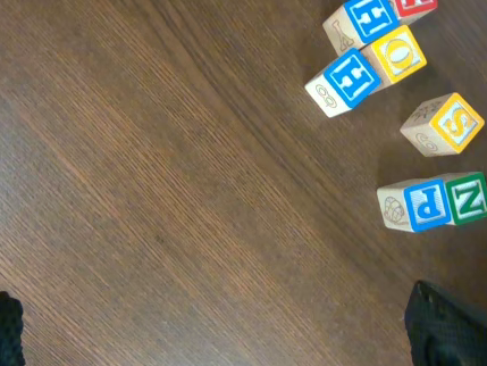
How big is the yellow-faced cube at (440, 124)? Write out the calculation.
True size ≈ 4.2 cm
Endpoints: (421, 105), (465, 148)
Apparent size = √((465 − 421)² + (148 − 105)²) = 62 px
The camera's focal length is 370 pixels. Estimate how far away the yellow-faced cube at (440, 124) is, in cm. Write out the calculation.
Depth = focal length × true size ÷ apparent size = 370 × 4.2 ÷ 62 = 25.1 cm
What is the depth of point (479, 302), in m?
0.277
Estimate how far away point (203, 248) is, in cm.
25.3
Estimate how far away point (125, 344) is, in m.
0.245
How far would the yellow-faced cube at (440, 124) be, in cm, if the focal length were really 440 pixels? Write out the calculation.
Depth = focal length × true size ÷ apparent size = 440 × 4.2 ÷ 62 = 29.8 cm
